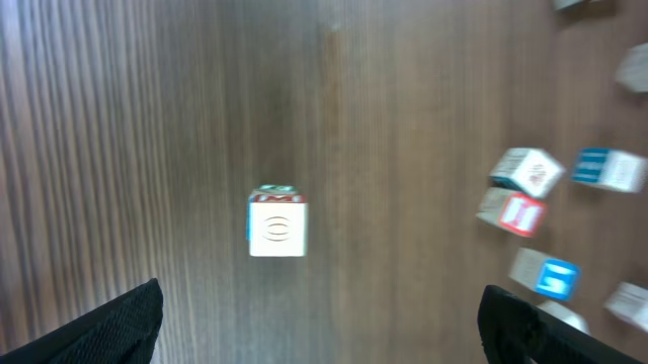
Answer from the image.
the airplane cube seen at (528, 171) distance from fingertips: 0.25 m
